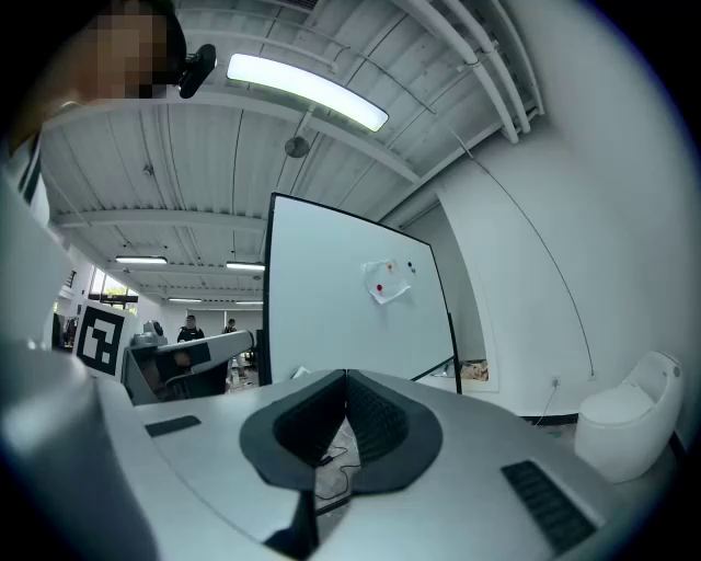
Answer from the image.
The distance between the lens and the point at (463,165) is 1.42 m.
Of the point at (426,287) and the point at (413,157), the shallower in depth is the point at (426,287).
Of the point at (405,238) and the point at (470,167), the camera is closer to the point at (405,238).
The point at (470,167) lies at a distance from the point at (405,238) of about 1.41 m.
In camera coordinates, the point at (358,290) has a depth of 0.71 m.
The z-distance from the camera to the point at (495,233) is 1.23 m.
